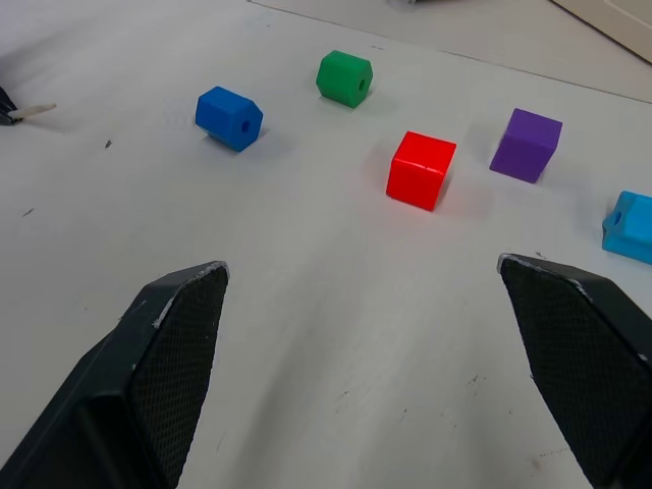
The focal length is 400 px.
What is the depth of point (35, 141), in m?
0.25
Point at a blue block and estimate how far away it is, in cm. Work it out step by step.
Position in the image: (231, 117)
Edges: (198, 102), (259, 133)
Size in the image = √((259 − 198)² + (133 − 102)²) = 68 px
Real size ≈ 4.0 cm
Depth = focal length × real size ÷ size in the image = 400 × 4.0 ÷ 68 = 23.5 cm
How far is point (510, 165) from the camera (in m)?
0.24
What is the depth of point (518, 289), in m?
0.10
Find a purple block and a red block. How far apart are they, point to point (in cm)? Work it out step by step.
Purple block: pixel (531, 138), depth ≈ 22.4 cm
Red block: pixel (422, 160), depth ≈ 20.9 cm
Offset in the image plane ≈ 6.7 cm
Depth offset = 22.4 − 20.9 = 1.5 cm
Distance = √(offset in the image plane² + depth offset²) = √(6.7² + 1.5²) = 6.9 cm
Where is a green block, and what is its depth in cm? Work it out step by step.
Position in the image: (344, 75)
Edges: (319, 70), (369, 87)
Size in the image = √((369 − 319)² + (87 − 70)²) = 53 px
Real size ≈ 3.8 cm
Depth = focal length × real size ÷ size in the image = 400 × 3.8 ÷ 53 = 28.7 cm
